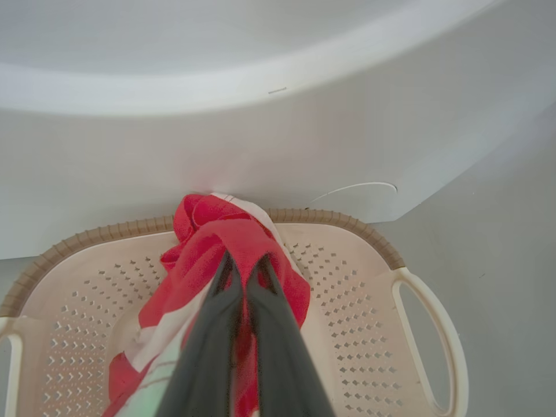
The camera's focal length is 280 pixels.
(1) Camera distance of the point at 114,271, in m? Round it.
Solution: Around 0.24 metres
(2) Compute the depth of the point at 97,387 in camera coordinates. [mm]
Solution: Around 220 millimetres
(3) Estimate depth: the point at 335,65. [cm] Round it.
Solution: Around 16 centimetres
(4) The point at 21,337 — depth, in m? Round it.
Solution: Around 0.15 metres
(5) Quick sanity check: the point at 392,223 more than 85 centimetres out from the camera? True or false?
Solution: False
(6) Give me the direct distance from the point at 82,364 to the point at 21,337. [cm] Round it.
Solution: Around 7 centimetres
